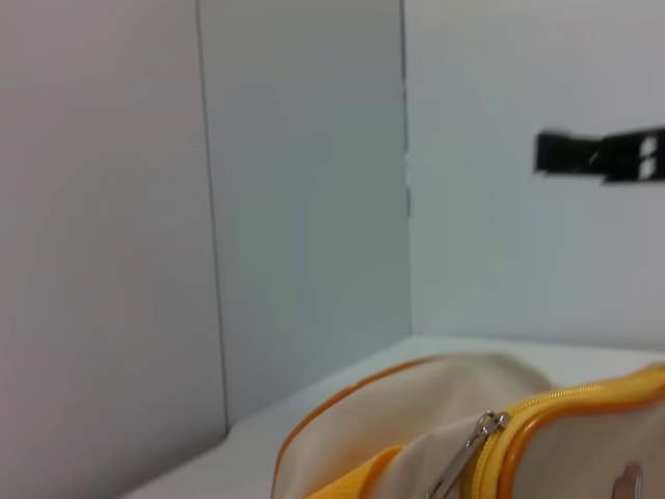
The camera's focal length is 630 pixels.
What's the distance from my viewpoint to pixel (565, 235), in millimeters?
I'd estimate 825 mm.
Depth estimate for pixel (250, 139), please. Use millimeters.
It's roughly 633 mm from the lens.
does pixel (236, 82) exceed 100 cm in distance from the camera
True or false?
false
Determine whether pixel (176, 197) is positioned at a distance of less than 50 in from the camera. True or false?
true
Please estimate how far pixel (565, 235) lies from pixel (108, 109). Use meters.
0.59 m
